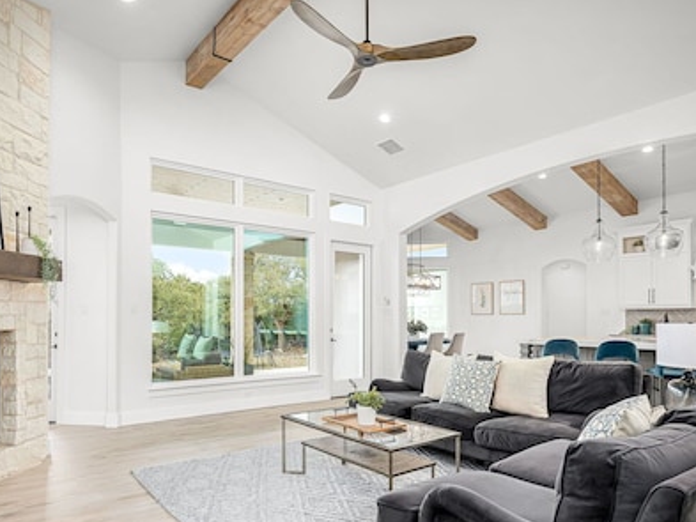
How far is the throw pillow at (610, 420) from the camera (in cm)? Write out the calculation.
Edges: (581, 430), (652, 410)
True span ≈ 33.0 cm
Span in pixels = √((652 - 581)² + (430 - 410)²) = 74 px
Focal length ≈ 510 px
Depth = focal length · true span / span in pixels = 510 · 33.0 / 74 = 227.4 cm
